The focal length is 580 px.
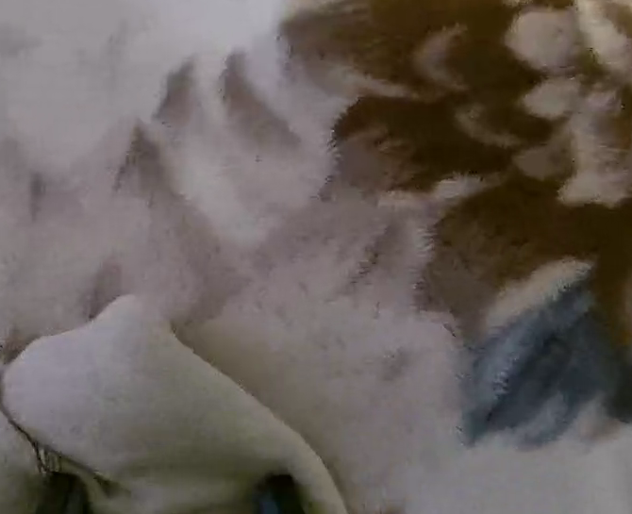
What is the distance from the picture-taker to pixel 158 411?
0.11 metres

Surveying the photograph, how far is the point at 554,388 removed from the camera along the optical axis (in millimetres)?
111

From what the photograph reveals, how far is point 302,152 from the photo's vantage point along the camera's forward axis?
12.8 cm

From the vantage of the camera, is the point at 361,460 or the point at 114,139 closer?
the point at 361,460

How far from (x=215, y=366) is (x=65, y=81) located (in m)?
0.09

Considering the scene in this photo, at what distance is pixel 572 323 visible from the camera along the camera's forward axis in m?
0.11

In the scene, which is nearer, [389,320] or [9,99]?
[389,320]

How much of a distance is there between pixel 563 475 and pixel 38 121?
155 millimetres

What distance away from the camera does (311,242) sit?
0.12m

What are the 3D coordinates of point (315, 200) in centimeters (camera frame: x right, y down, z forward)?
(0.0, -1.2, 12.6)

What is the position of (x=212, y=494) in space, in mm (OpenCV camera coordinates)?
(-21, 50, 114)

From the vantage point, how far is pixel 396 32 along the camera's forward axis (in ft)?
0.42

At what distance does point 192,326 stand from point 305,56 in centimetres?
6.8

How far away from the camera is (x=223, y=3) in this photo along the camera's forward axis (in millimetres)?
137

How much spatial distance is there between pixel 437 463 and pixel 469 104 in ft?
0.25

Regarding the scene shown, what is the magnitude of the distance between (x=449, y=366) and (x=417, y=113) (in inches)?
2.13

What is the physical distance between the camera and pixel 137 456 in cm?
10.9

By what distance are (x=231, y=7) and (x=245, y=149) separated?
0.04 m

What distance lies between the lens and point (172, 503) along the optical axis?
0.371 ft

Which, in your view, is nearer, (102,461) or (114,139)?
(102,461)

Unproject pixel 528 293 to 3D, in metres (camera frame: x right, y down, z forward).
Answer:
(0.045, 0.006, 0.115)
